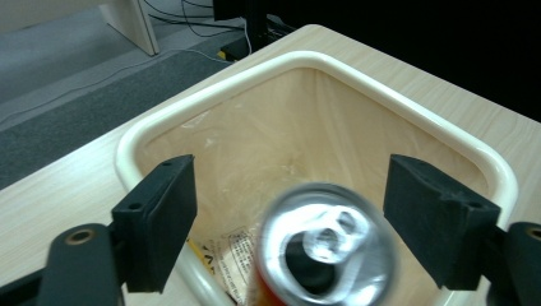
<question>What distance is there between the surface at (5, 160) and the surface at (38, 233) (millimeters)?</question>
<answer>1202</answer>
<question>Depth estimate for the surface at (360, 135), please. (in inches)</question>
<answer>8.2</answer>
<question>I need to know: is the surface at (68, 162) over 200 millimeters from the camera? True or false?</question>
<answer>True</answer>
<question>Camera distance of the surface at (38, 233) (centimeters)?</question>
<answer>26.0</answer>
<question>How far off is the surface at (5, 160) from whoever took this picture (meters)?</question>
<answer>1.109</answer>
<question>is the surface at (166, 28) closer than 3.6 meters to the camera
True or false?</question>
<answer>True</answer>
